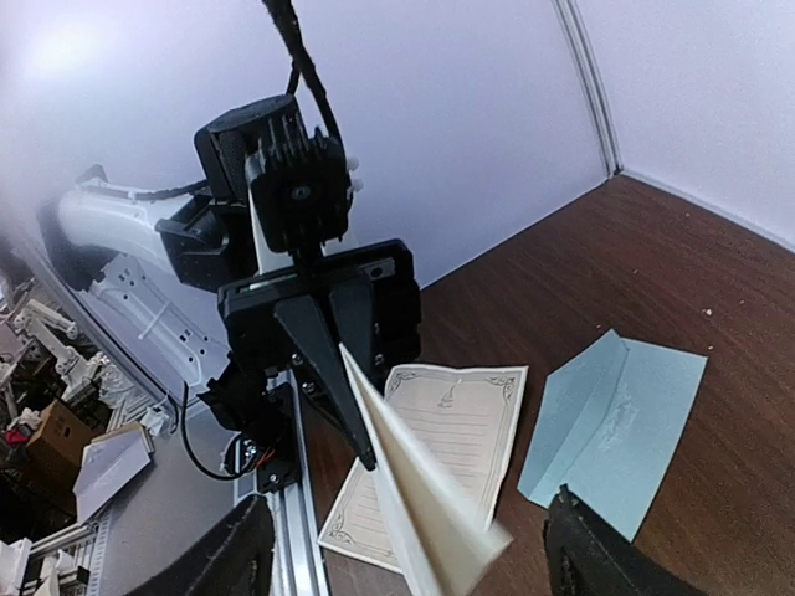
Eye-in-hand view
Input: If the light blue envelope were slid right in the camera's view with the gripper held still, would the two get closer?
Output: No.
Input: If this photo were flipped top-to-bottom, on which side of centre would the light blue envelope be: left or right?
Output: Right.
